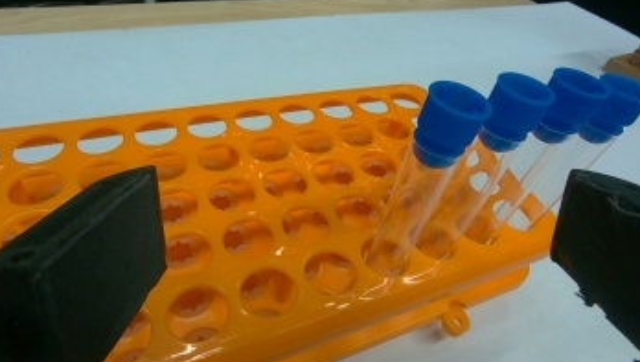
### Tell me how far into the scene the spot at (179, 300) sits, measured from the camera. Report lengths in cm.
It's about 12.8 centimetres away.

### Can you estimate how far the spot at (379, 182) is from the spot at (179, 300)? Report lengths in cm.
~9.4 centimetres

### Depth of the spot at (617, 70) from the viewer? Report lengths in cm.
I'd say 40.8 centimetres.

